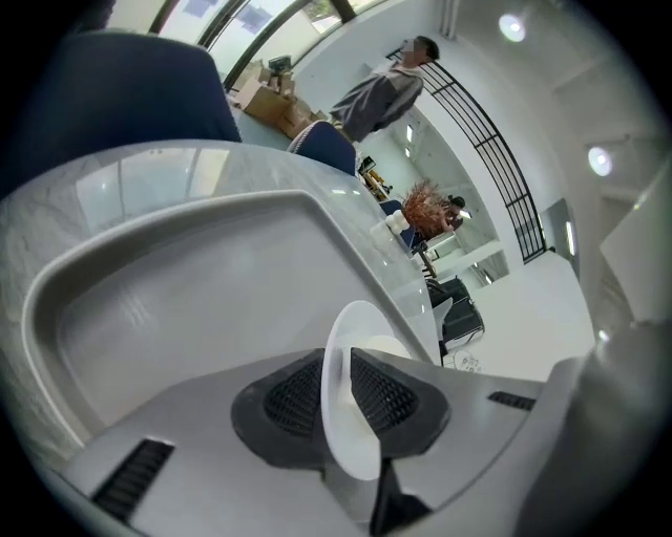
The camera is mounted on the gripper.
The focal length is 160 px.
Estimate the distance between the camera and the spot at pixel (410, 272). [centimeters] A rough figure will do. Digits only.
Answer: 51
which is deeper the spot at pixel (459, 349) or the spot at pixel (389, 169)
Answer: spot at pixel (389, 169)
Does the camera see the spot at pixel (458, 347) from a shorter distance than the spot at pixel (376, 250)?
Answer: No.
Report the point-to-point distance between the spot at pixel (458, 347) and the spot at pixel (376, 250). [centimeters] A rough figure will do. Digits only.
Answer: 309
Out of the spot at pixel (461, 168) and the spot at pixel (389, 228), which is closer in?
Answer: spot at pixel (389, 228)
I need the actual distance from the spot at pixel (389, 228) to the spot at pixel (389, 169), not the on-screen one. [centimeters] A rough figure will do. Digits only.
Answer: 522
